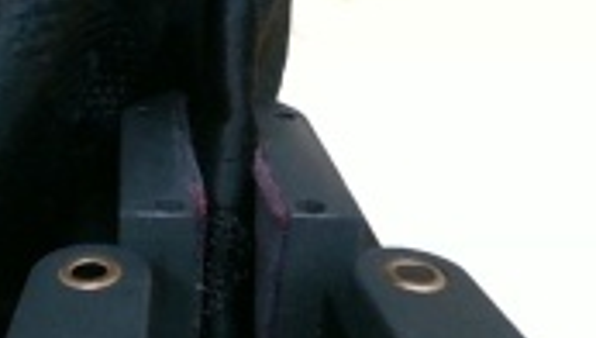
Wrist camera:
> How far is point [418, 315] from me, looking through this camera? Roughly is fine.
About 0.07 m
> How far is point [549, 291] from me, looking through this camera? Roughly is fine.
About 0.13 m
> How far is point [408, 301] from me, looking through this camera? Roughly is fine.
About 0.07 m
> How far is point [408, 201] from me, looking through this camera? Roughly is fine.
About 0.13 m
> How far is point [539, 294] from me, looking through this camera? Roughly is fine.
About 0.13 m
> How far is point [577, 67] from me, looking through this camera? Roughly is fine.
About 0.15 m
